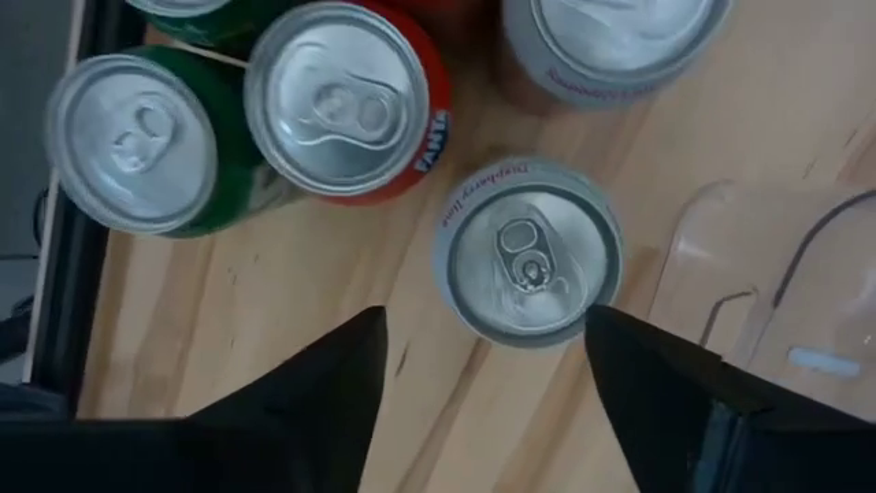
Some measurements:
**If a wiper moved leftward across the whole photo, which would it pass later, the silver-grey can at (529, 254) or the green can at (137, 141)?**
the green can

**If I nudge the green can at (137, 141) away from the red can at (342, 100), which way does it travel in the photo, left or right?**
left

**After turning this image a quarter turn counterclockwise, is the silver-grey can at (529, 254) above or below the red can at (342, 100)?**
above

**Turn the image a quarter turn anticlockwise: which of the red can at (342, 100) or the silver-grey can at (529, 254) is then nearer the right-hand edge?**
the silver-grey can

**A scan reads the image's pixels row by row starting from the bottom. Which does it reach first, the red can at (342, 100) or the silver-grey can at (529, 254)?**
the silver-grey can

